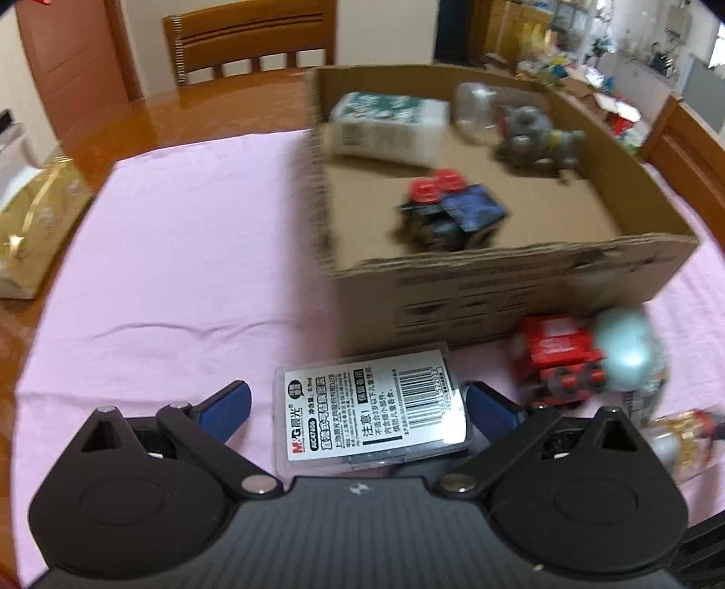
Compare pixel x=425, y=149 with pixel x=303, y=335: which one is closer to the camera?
Pixel x=303, y=335.
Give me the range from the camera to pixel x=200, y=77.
Roughly 55.8 cm.
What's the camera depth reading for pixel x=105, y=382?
Roughly 15.7 cm.
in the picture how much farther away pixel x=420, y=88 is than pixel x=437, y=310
Roughly 13.3 cm.
